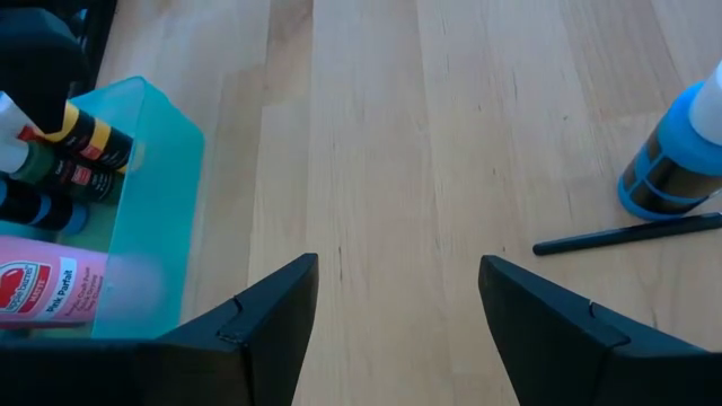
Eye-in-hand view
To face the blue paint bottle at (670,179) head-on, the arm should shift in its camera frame up.
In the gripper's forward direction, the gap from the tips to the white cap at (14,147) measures 7.5 inches.
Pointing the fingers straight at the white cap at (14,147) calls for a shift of 11.4 inches to the left and 0.1 inches up.
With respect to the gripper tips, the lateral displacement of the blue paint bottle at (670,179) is 4.5 inches to the right.
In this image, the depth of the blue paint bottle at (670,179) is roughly 5.7 inches.
